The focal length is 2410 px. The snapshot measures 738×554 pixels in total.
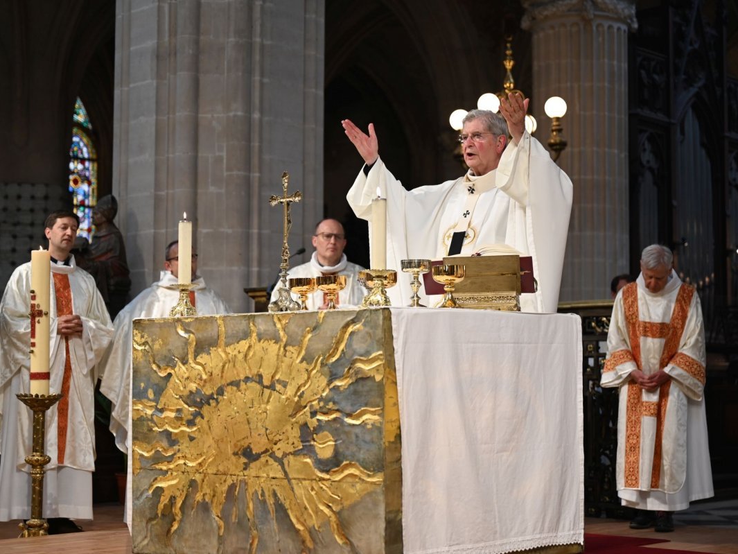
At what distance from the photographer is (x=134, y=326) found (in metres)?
9.35

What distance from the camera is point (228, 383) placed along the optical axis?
8.52m

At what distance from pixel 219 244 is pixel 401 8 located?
68.4 feet

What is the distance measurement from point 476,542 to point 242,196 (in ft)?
35.2

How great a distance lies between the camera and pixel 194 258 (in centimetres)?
1559

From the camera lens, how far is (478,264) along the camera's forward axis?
890 centimetres

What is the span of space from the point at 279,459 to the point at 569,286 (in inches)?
733

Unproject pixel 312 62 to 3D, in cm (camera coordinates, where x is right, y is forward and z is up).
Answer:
(-47, 1974, 176)

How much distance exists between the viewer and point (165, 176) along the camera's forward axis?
18.9 metres

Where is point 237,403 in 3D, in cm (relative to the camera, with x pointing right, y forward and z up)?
(-46, 843, -44)

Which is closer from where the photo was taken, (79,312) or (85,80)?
(79,312)

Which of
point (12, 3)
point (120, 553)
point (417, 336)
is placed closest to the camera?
point (417, 336)

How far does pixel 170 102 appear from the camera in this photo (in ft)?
62.4

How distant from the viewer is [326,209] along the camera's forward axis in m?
47.8

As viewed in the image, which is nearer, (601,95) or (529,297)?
(529,297)

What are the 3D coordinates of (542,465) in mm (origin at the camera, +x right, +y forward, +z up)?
(634, 8762, -687)

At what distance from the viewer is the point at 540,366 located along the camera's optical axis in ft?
29.0

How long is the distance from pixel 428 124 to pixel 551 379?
1481 inches

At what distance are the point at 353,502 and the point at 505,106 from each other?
218 cm

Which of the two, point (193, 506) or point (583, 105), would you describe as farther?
point (583, 105)

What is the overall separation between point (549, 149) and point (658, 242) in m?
4.01

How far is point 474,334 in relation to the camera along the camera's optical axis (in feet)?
27.3

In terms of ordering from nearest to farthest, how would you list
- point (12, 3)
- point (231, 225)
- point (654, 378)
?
point (654, 378)
point (231, 225)
point (12, 3)
